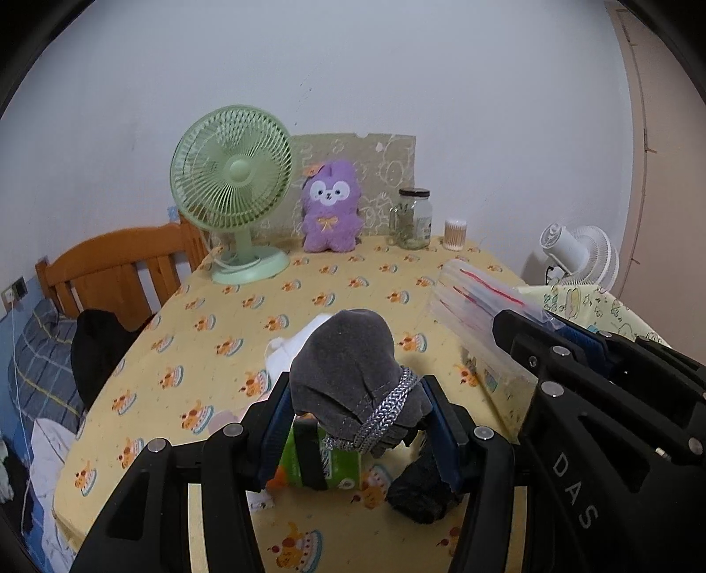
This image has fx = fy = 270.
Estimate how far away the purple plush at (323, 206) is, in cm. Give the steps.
True size ≈ 12.3 cm
Endpoints: (303, 206), (357, 206)
Size in the image = 357 − 303 = 54 px
Depth = focal length × true size ÷ size in the image = 270 × 12.3 ÷ 54 = 61.5 cm
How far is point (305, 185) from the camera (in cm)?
59.2
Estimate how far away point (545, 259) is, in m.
0.800
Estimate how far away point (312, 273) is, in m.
0.508
